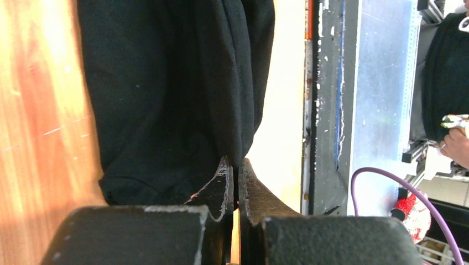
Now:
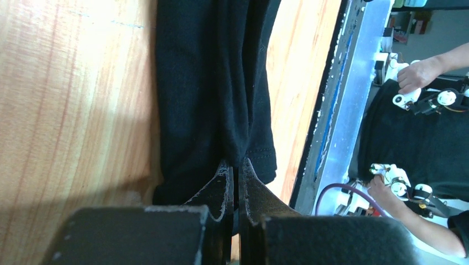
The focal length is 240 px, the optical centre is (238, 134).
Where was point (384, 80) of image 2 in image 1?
[441, 17]
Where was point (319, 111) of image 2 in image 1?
[317, 101]
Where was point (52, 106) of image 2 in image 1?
out of view
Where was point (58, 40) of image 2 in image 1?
out of view
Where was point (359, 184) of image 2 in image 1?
[430, 146]
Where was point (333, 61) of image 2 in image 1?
[320, 42]
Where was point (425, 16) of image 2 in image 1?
out of view
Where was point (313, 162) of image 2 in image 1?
[328, 152]
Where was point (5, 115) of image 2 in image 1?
out of view
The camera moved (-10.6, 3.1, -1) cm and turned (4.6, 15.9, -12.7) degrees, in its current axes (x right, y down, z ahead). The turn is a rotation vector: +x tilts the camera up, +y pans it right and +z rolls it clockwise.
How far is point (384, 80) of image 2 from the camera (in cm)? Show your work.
Match in image 1: (441, 17)
Lens distortion: small
Corrected for the turn = (441, 17) rotated by (-4.6, -15.9, 12.7) degrees = (357, 89)
Disparity in x = 357 − 384 = -27 px
Pixels from centre = 357 − 238 = 119 px
Depth = (focal length × move right − pixels from centre × move ahead) / disparity = (240 × (-10.6) − 119 × (-1)) / (-27) = (-2544 − (-119)) / (-27) = -2425 / (-27) = 89.8 cm
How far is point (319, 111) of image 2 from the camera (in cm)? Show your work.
Match in image 1: (317, 101)
Lens distortion: small
Corrected for the turn = (317, 101) rotated by (-4.6, -15.9, 12.7) degrees = (251, 132)
Disparity in x = 251 − 319 = -68 px
Pixels from centre = 251 − 238 = 13 px
Depth = (focal length × move right − pixels from centre × move ahead) / disparity = (240 × (-10.6) − 13 × (-1)) / (-68) = (-2544 − (-13)) / (-68) = -2531 / (-68) = 37.2 cm
